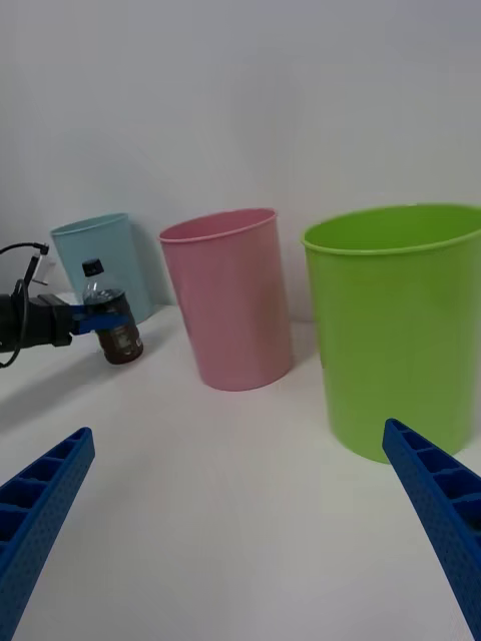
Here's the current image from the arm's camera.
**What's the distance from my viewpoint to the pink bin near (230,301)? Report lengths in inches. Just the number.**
18.1

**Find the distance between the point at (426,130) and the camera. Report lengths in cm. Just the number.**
42.8

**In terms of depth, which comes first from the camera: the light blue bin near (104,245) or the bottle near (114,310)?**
bottle

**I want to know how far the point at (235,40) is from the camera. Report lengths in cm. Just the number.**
50.7

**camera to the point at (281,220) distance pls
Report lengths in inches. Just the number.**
23.4

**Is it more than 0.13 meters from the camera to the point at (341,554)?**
yep

